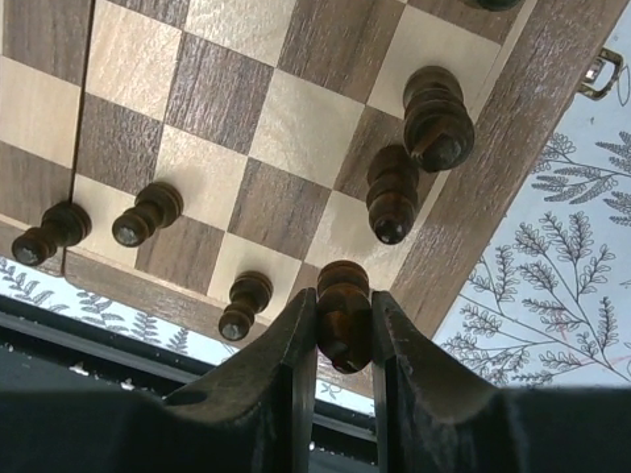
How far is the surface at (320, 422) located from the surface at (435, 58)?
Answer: 194 millimetres.
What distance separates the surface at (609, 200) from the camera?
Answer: 182 millimetres.
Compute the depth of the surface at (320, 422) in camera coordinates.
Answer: 269 millimetres.
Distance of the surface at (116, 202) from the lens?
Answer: 191 millimetres.
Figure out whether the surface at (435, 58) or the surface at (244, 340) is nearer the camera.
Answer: The surface at (435, 58).
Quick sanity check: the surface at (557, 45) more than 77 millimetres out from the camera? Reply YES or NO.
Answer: YES.
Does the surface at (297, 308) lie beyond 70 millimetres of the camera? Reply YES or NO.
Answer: YES.
